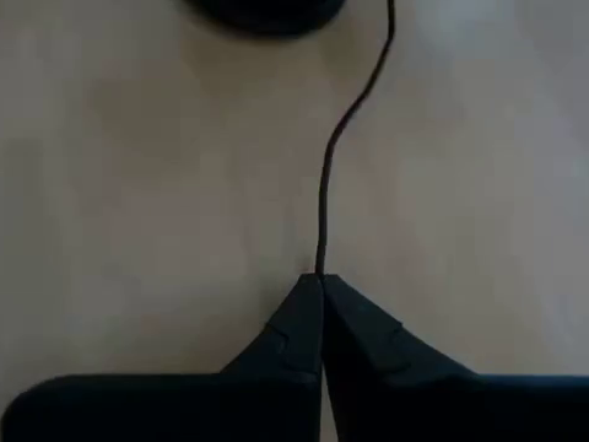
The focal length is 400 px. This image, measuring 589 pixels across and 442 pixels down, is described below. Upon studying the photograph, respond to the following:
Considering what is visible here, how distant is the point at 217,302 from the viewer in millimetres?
109

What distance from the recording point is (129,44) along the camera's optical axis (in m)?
0.123

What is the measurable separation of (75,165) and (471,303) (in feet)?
0.411

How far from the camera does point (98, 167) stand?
0.366 ft

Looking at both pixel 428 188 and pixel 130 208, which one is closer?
pixel 130 208

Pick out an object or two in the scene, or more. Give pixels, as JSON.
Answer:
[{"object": "cord", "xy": [330, 160]}, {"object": "puck", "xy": [268, 10]}, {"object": "wire", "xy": [322, 233]}]

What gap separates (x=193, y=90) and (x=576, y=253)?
138 millimetres

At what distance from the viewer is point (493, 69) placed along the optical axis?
5.93 inches

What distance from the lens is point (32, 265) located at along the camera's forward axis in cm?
10.1

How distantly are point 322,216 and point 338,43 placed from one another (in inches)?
2.50

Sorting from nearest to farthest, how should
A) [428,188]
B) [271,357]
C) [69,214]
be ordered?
[271,357], [69,214], [428,188]

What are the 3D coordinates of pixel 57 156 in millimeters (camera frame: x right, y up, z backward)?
(-67, 18, -110)

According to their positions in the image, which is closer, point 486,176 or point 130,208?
point 130,208

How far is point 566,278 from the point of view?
134 millimetres

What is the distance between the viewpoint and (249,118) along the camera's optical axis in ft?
0.410

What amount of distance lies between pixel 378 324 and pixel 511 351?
0.073 meters

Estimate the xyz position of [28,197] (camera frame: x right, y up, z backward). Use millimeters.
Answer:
(-73, 7, -106)

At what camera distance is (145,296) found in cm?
10.6
